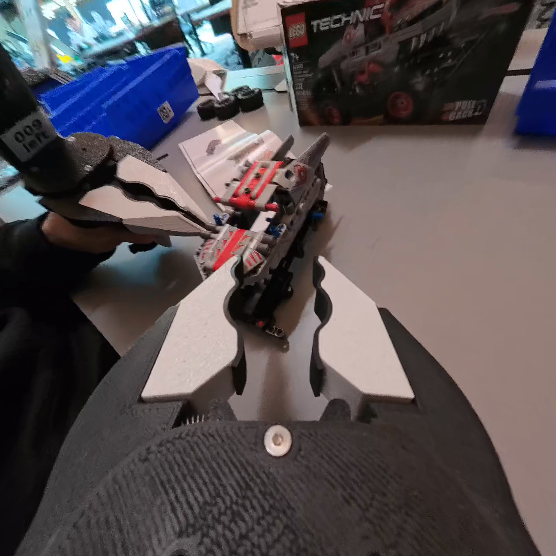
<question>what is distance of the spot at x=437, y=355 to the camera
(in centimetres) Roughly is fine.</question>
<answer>Close to 16 cm.</answer>
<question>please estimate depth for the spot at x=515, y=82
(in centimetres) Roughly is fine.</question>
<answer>I'd say 32 cm.</answer>
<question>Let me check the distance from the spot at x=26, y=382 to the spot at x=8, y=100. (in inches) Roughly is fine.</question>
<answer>Best guess: 9 in.</answer>
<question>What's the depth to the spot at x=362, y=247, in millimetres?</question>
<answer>Roughly 226 mm from the viewpoint.</answer>
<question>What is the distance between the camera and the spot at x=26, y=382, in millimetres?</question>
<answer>Approximately 201 mm.</answer>
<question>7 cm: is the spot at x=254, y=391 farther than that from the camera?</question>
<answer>yes</answer>
